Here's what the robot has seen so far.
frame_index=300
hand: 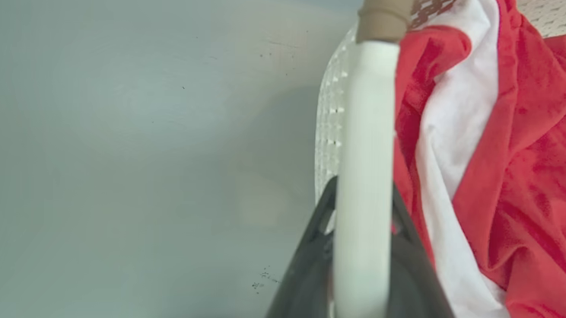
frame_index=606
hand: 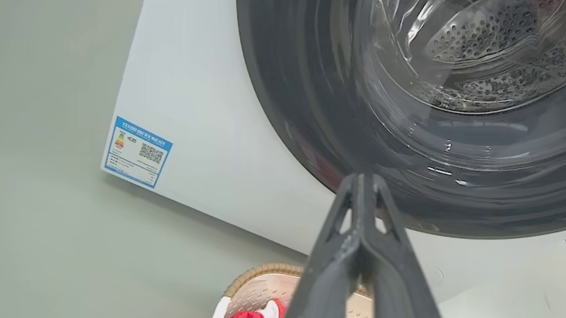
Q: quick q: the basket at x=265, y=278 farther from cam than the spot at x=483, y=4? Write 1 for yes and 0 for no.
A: 1
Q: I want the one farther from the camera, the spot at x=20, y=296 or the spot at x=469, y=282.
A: The spot at x=469, y=282.
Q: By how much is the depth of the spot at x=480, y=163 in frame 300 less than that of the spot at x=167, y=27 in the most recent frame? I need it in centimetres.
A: 26.7 centimeters.
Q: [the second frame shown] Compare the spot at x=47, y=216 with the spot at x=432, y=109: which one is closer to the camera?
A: The spot at x=432, y=109.
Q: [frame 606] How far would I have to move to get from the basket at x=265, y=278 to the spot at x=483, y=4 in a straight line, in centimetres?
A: 38.3 centimeters.
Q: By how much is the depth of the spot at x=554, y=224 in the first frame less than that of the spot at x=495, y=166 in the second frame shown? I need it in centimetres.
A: 26.7 centimeters.
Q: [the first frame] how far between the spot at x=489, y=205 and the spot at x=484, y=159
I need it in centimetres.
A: 1.9 centimeters.
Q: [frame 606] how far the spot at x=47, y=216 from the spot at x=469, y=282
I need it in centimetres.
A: 62.6 centimeters.
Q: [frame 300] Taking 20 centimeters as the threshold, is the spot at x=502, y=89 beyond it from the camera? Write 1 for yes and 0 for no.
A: 0
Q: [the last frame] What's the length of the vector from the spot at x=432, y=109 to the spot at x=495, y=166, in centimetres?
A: 10.5 centimeters.
